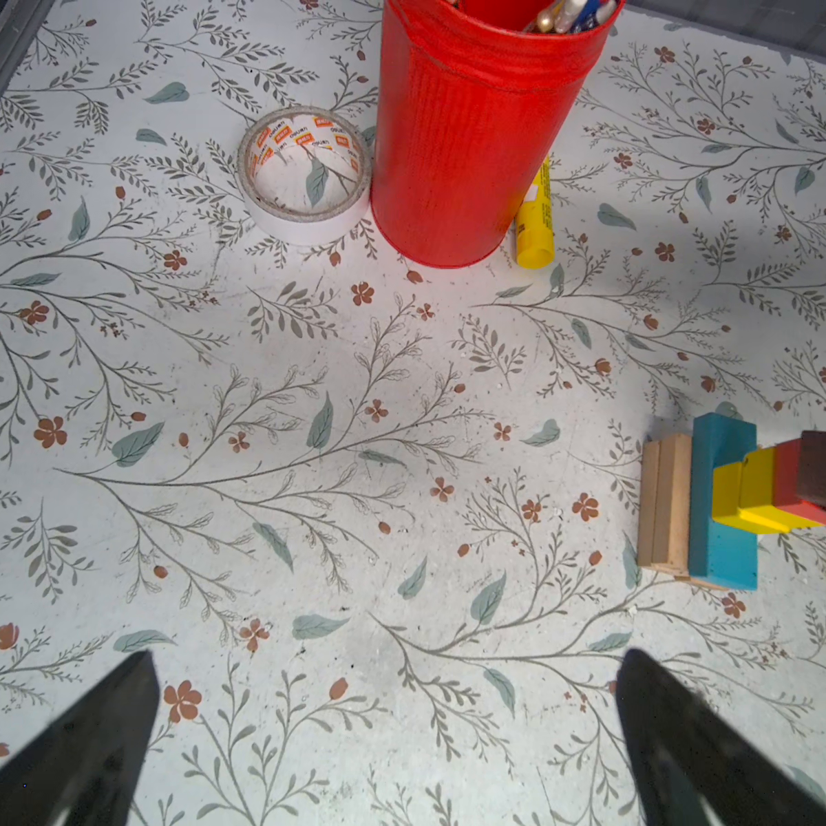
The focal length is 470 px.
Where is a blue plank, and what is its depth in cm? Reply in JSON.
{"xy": [723, 548], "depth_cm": 25.2}
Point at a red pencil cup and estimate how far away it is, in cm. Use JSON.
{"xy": [479, 84], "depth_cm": 20.8}
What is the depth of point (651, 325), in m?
0.338
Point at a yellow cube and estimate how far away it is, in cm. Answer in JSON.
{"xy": [727, 480], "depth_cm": 25.3}
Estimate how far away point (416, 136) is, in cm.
24.7
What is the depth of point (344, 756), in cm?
24.8
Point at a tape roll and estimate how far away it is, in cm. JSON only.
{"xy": [305, 182], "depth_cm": 34.2}
